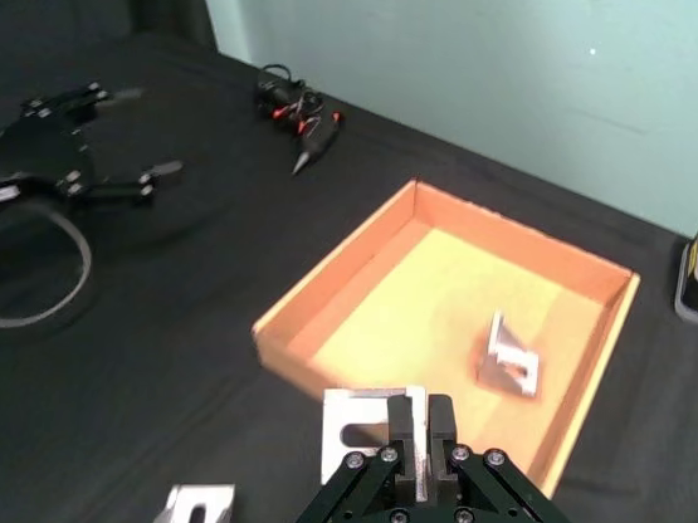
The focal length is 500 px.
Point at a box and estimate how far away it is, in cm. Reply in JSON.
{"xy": [391, 313], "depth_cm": 38.2}
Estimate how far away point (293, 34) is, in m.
1.009
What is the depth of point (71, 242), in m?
0.426
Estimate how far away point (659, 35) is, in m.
0.622
